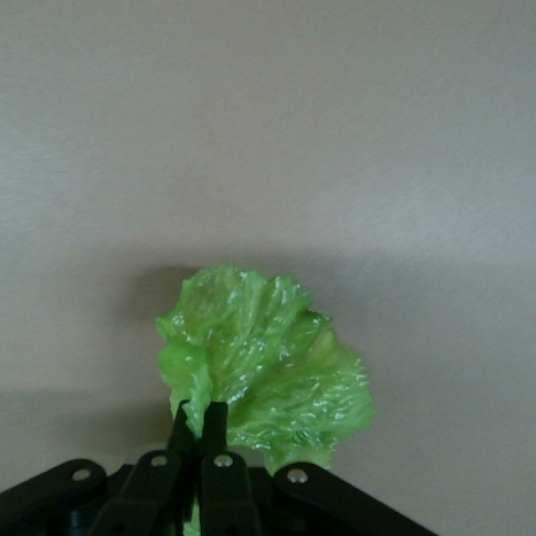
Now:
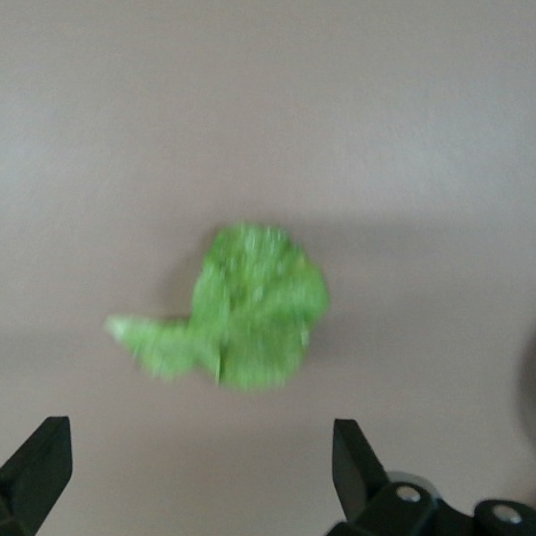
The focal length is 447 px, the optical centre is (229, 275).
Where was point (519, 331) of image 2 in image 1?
out of view
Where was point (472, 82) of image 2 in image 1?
out of view
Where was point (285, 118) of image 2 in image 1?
[318, 82]
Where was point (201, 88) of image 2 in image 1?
[170, 6]
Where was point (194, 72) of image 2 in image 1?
out of view
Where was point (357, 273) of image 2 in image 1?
[416, 366]
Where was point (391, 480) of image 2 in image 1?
on the gripper
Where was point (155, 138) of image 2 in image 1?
[73, 86]
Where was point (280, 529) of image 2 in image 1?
out of view
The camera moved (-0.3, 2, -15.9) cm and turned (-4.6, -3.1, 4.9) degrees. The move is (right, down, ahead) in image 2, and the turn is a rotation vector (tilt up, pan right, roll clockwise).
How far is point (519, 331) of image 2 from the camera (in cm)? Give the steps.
Match in image 1: out of view, so can't triangulate
Depth ≈ 39.7 cm
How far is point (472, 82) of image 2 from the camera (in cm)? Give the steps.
Match in image 1: out of view, so can't triangulate
Depth ≈ 35.1 cm
